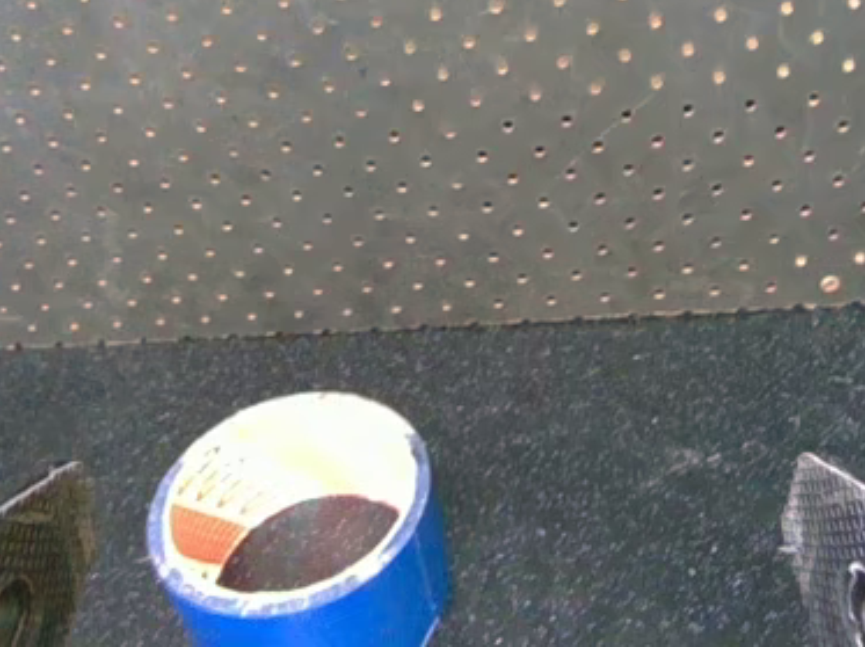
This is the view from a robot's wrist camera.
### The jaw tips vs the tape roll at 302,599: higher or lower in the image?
higher

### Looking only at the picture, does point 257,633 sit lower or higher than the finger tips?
lower

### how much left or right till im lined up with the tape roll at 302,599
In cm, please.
3.8 cm left

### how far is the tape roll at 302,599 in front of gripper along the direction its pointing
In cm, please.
roughly 6.0 cm

